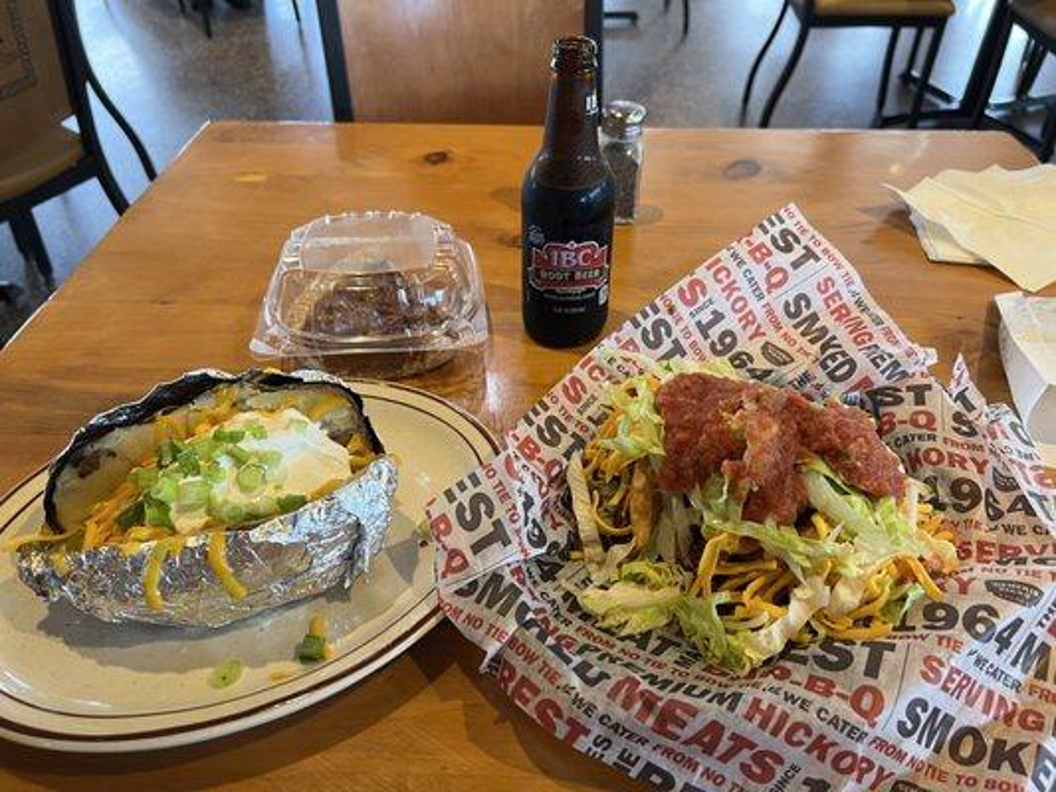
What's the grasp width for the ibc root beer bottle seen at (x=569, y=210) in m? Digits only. 0.057
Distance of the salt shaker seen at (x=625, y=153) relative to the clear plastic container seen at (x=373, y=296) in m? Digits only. 0.241
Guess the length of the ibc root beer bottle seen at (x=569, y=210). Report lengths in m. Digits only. 0.193
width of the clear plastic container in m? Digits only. 0.150
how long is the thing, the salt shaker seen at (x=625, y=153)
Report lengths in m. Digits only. 0.094
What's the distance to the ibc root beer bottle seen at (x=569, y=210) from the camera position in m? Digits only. 0.754
